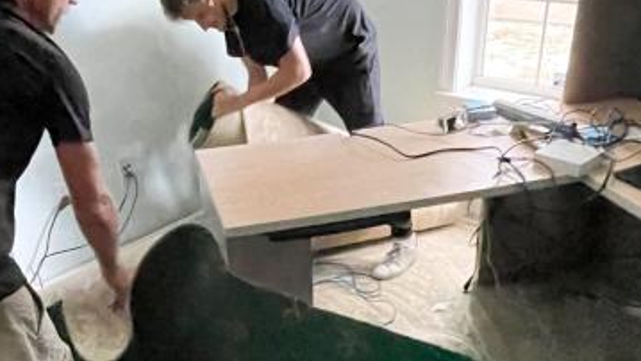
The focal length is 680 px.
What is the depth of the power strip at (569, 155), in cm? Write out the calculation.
Endpoints: (535, 152), (601, 162)
True size ≈ 19.3 cm
Size in pixels = sqrt((601 - 535)^2 + (162 - 152)^2) = 67 px
Distance = focal length * true size / size in pixels = 680 * 19.3 / 67 = 195.9 cm
